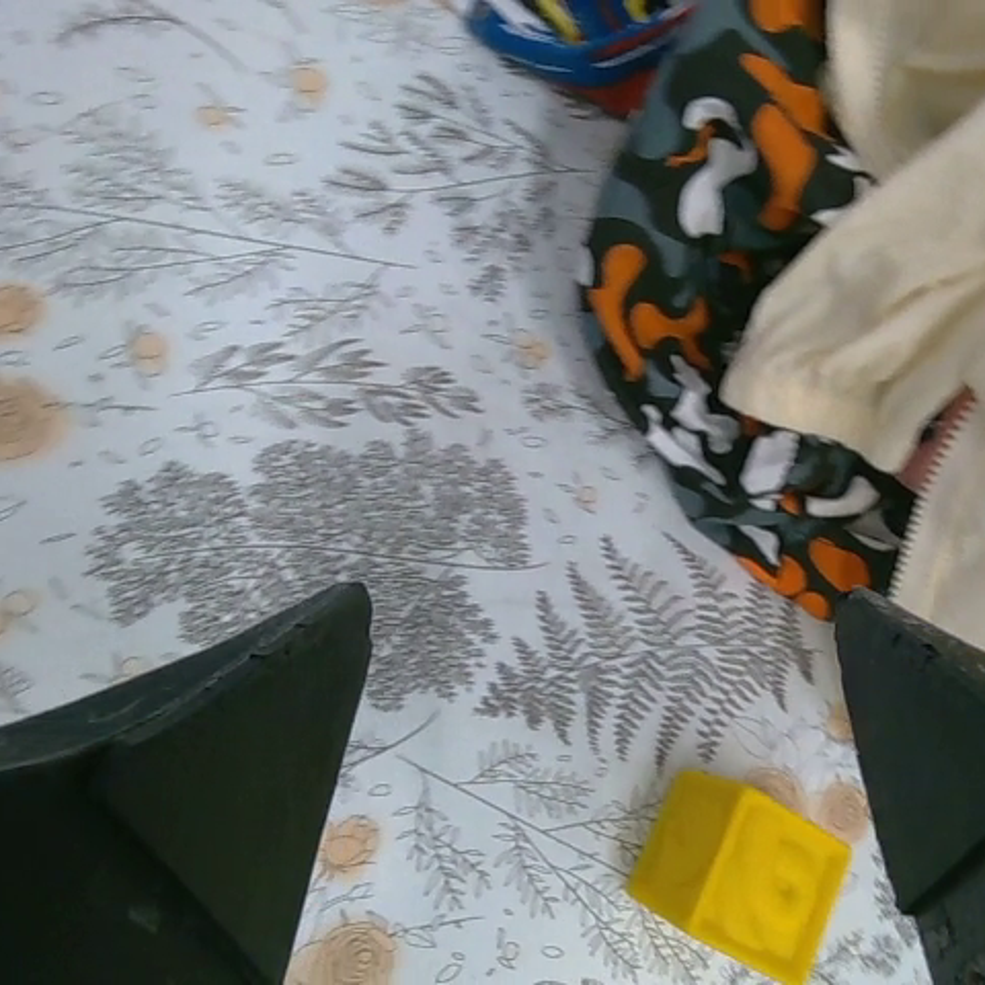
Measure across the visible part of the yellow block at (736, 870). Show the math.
True size ≈ 7.0 cm
Endpoints: (655, 829), (827, 916)
Size in pixels = sqrt((827 - 655)^2 + (916 - 829)^2) = 193 px
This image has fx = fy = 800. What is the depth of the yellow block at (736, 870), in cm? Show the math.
Distance = focal length * true size / size in pixels = 800 * 7.0 / 193 = 29.0 cm
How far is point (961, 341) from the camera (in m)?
0.263
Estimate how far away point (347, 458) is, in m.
0.306
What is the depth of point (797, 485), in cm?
31.8
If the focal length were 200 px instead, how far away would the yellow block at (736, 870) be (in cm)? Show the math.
Distance = focal length * true size / size in pixels = 200 * 7.0 / 193 = 7.3 cm
